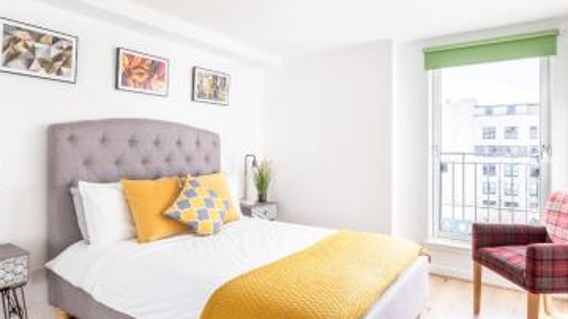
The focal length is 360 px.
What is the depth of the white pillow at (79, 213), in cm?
247.3
